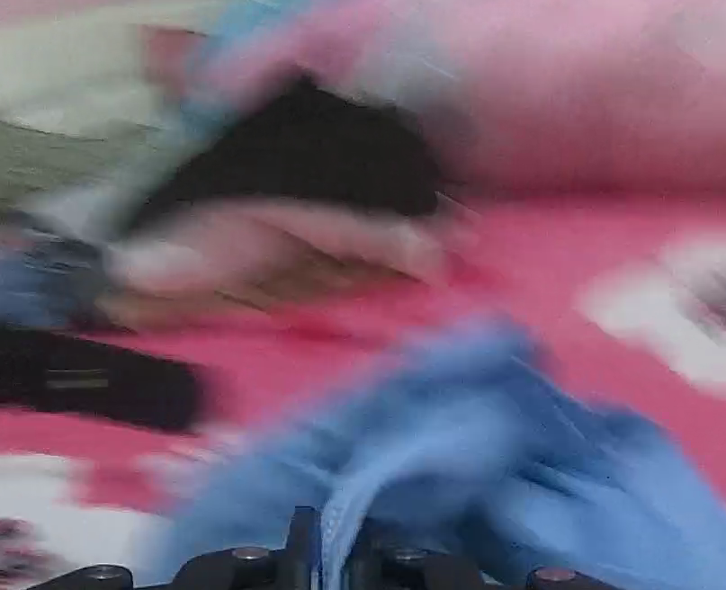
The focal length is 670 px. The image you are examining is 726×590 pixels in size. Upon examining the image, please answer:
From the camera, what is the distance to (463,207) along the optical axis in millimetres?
675

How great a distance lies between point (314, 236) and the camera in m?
0.55

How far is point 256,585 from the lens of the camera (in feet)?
0.30

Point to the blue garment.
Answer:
(489, 437)

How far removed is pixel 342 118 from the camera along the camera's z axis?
63.1cm
